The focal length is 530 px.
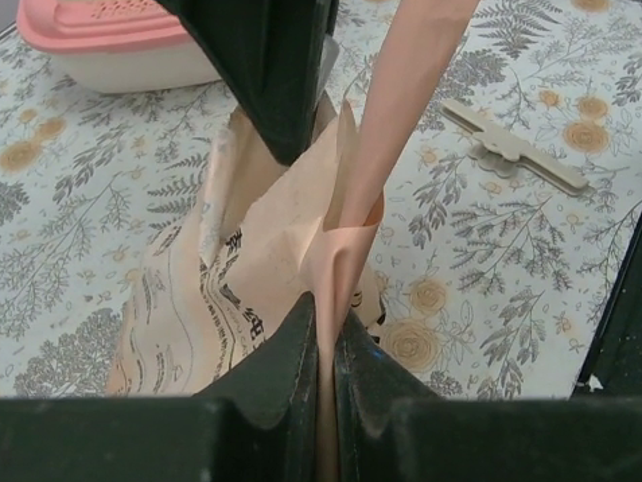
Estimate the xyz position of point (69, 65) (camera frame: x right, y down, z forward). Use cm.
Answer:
(-23.8, -16.6, 50.3)

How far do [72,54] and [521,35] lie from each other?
44.6 centimetres

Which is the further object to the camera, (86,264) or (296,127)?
(86,264)

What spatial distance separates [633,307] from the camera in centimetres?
37.2

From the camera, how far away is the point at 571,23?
0.56m

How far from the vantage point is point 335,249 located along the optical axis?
0.11 metres

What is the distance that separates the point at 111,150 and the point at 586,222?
42.8 centimetres

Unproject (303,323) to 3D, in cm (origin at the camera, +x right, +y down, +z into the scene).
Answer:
(-0.4, 1.8, 11.7)

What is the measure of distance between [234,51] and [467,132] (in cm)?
30.4

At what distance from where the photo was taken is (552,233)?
0.41 metres

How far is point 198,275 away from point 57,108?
42.1cm

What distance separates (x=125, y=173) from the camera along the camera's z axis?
0.49 metres

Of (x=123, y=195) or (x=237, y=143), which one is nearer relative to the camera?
(x=237, y=143)

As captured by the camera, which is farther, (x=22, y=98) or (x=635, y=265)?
(x=22, y=98)

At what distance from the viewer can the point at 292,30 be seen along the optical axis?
0.22 metres

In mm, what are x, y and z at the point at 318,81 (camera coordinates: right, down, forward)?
(-1, -72, 239)

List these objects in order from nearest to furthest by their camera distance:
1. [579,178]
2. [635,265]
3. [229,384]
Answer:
[229,384]
[635,265]
[579,178]

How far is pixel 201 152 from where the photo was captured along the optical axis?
0.49m

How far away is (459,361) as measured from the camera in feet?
1.18

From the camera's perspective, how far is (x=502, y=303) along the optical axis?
381 mm

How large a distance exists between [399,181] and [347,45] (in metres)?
0.20

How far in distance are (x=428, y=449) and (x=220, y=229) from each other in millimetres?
205

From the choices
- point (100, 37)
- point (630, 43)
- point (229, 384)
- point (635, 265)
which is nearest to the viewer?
point (229, 384)
